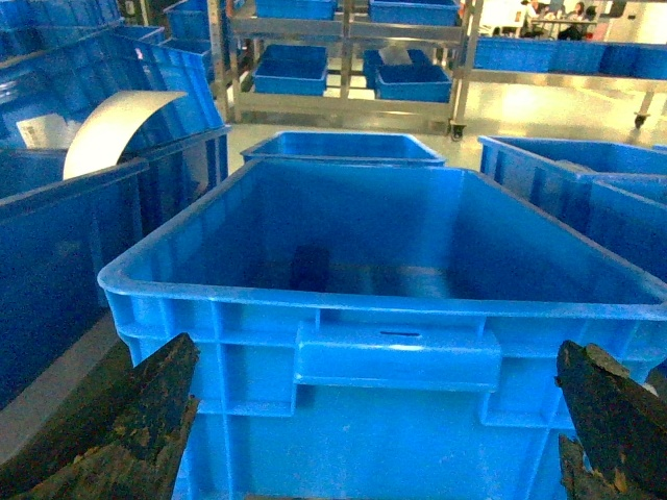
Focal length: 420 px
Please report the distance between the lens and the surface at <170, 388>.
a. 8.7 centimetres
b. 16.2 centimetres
a.
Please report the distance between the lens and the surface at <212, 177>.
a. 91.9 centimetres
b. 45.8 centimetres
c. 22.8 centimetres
a.
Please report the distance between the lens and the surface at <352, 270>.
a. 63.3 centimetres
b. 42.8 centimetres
a.
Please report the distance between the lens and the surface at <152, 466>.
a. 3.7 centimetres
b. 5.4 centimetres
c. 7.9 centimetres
c.
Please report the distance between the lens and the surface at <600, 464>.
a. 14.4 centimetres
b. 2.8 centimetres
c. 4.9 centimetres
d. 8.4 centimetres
d.
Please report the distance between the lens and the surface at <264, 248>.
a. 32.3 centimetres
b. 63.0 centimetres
b.
